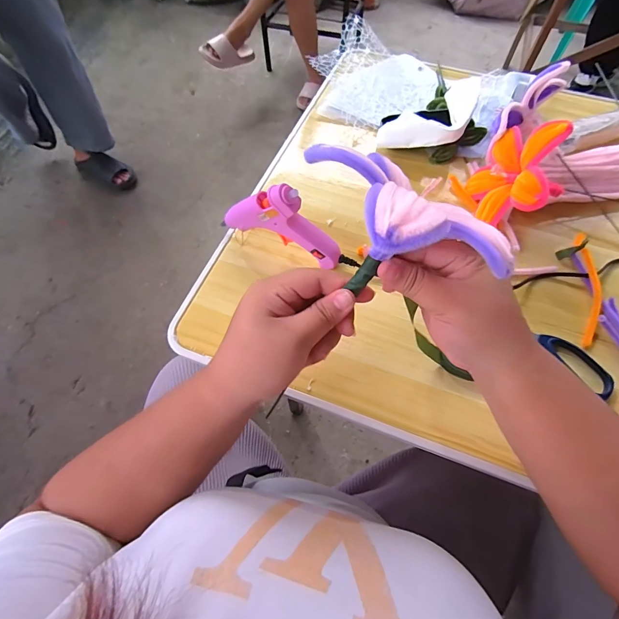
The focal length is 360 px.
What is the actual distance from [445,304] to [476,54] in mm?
2173

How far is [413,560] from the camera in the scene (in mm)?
241

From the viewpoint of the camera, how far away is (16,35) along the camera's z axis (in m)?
0.964

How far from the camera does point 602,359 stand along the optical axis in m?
0.339

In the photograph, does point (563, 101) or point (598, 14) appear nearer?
point (563, 101)

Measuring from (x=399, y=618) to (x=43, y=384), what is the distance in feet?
4.000

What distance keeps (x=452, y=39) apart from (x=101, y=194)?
1.913 m

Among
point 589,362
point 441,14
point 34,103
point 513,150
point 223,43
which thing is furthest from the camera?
point 441,14

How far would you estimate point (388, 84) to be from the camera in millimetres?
528

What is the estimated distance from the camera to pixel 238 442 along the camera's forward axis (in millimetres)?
544

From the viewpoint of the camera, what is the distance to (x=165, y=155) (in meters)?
1.530

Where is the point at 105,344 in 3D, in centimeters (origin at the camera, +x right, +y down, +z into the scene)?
(-63.9, 10.9, 115.9)

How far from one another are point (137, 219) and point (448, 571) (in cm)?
145.4

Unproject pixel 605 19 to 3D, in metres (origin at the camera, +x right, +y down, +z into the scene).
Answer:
(1.231, -1.207, 1.384)

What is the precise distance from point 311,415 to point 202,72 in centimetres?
169.8

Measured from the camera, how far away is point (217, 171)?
4.747ft

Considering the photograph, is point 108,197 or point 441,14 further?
point 441,14

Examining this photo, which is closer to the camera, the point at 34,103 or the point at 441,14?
the point at 34,103

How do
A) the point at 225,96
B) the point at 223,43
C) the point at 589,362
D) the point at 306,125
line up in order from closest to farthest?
the point at 589,362 < the point at 306,125 < the point at 223,43 < the point at 225,96

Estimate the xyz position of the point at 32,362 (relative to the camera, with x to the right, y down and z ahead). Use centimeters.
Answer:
(-82.9, 15.6, 111.9)

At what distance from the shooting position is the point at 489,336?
22.4 cm

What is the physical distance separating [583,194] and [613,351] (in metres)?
0.193

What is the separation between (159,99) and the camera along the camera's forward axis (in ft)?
5.485
